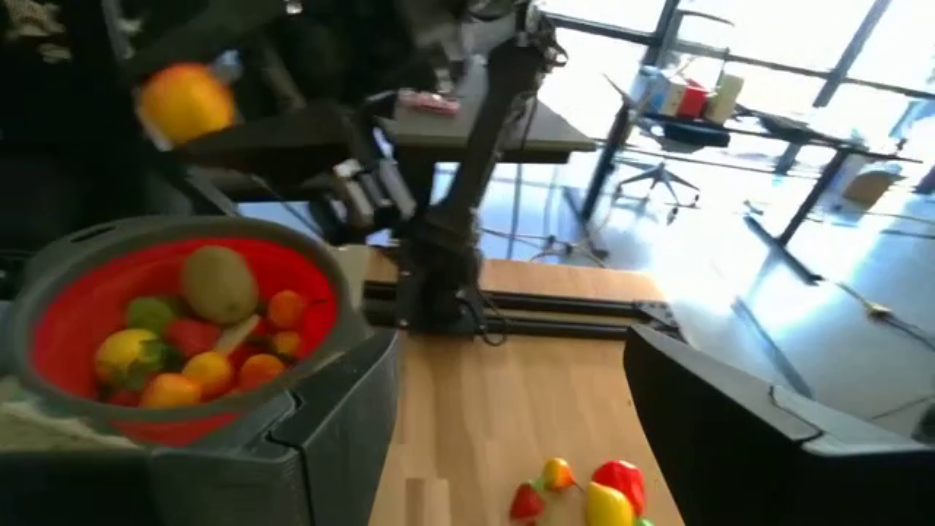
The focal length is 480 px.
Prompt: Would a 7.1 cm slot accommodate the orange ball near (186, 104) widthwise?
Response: Yep

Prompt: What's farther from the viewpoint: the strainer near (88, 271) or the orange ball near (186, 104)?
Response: The strainer

